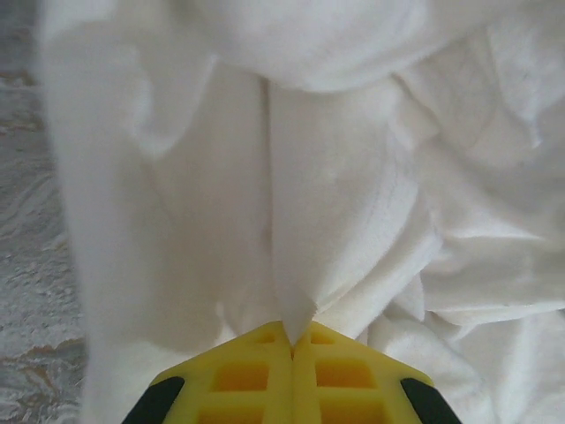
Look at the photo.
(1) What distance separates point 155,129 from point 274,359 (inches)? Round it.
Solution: Roughly 3 inches.
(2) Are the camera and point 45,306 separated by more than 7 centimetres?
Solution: Yes.
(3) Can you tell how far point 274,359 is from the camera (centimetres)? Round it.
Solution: Roughly 7 centimetres.
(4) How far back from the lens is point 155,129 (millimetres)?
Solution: Roughly 107 millimetres.
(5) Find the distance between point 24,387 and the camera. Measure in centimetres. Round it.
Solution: Roughly 17 centimetres.
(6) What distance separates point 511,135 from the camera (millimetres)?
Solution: Roughly 141 millimetres.
